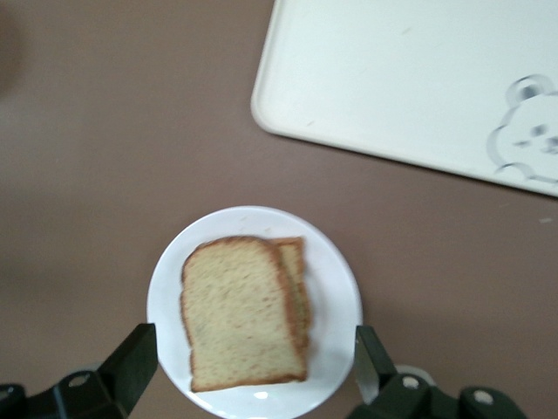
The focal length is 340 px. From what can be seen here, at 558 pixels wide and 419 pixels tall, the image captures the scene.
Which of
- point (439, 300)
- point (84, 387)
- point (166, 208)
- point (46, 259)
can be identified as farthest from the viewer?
point (46, 259)

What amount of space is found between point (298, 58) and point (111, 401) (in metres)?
0.354

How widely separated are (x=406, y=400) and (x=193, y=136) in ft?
1.126

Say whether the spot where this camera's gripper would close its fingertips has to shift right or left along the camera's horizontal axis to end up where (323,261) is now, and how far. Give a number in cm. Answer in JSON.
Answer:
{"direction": "right", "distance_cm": 5.2}

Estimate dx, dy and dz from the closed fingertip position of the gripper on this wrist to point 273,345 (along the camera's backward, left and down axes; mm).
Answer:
(-144, -3, 63)

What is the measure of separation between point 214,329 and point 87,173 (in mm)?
245

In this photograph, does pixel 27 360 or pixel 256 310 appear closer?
pixel 256 310

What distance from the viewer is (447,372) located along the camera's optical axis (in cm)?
34.0

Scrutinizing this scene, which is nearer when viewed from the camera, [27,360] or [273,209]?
[273,209]

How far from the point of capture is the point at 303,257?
0.337 meters

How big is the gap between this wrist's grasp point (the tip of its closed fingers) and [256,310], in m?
0.152

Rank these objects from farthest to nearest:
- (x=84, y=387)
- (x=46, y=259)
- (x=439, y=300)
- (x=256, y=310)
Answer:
(x=46, y=259) > (x=439, y=300) > (x=256, y=310) > (x=84, y=387)

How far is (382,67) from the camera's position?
0.351m

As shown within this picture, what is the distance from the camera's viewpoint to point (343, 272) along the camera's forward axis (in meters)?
0.327

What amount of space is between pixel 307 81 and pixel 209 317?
26.3 cm

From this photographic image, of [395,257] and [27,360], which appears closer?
[395,257]

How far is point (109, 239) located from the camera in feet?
1.298

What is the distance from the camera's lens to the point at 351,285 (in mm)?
327

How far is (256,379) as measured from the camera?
0.310 meters

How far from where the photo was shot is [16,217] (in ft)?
1.373

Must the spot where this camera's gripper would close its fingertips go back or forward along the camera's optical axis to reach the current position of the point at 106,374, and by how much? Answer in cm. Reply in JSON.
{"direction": "back", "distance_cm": 5.1}

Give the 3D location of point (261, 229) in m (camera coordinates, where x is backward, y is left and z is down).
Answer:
(-0.336, 0.020, 0.018)

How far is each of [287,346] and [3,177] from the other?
409 millimetres

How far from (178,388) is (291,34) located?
1.343 ft

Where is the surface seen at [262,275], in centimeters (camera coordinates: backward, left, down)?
(-31.2, 1.7, 5.9)

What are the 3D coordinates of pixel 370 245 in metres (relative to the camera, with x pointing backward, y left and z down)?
(-0.353, -0.094, 0.036)

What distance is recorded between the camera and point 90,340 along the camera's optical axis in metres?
0.399
